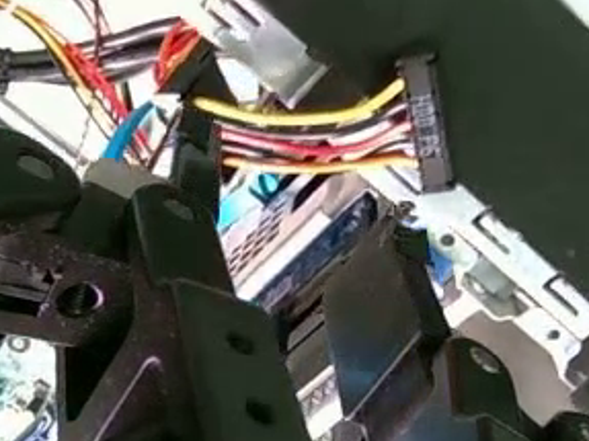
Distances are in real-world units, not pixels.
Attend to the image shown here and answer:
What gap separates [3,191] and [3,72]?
198 mm

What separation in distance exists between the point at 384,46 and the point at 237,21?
0.03 meters

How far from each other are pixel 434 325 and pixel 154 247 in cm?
4.9

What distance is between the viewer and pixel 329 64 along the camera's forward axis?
6.31 inches

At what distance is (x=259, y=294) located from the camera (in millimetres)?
208

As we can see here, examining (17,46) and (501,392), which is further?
(17,46)

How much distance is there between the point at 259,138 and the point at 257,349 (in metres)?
0.08

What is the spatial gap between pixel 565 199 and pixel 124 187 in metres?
0.09

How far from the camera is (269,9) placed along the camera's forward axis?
0.501 ft

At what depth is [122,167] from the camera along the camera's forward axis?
12.4 cm

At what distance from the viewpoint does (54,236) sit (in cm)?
10.0

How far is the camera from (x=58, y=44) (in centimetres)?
26.3

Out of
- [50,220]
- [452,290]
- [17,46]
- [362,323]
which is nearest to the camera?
[50,220]

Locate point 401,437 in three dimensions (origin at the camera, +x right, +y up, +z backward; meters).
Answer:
(0.015, -0.031, -0.115)

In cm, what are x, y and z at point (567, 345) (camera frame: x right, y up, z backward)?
(6.5, -3.0, -19.6)

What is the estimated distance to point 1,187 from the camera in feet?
0.32

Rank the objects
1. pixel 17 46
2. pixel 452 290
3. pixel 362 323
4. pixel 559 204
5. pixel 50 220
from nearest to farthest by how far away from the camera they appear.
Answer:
pixel 50 220 < pixel 362 323 < pixel 559 204 < pixel 452 290 < pixel 17 46

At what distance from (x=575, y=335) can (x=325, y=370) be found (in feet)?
0.20

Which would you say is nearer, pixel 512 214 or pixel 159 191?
pixel 159 191

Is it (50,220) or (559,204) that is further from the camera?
(559,204)

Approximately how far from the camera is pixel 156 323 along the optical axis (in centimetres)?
9.2

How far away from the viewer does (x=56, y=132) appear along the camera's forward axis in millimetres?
345

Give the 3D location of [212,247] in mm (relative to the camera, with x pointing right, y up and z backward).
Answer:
(-11, -4, -110)
